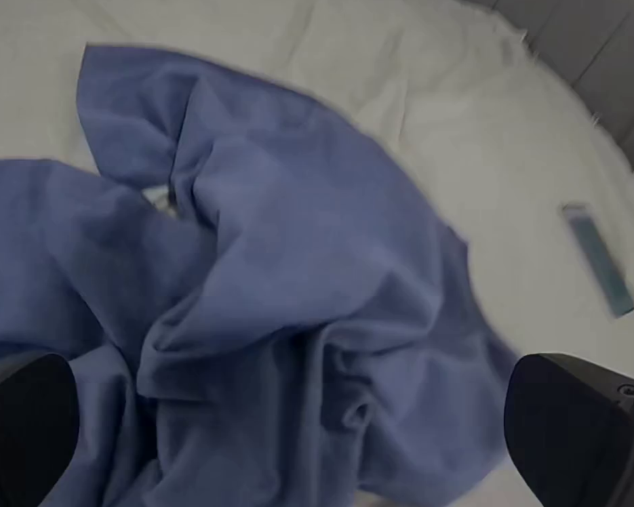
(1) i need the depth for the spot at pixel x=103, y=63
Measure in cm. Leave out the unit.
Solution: 23.9
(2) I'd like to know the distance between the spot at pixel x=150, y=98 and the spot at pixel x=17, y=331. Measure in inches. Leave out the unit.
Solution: 6.8
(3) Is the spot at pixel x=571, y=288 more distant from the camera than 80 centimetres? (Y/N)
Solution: N
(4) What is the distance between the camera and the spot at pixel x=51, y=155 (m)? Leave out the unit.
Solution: 0.201
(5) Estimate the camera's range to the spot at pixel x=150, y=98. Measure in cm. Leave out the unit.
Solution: 23.0
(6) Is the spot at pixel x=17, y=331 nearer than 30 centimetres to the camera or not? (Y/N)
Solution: Y
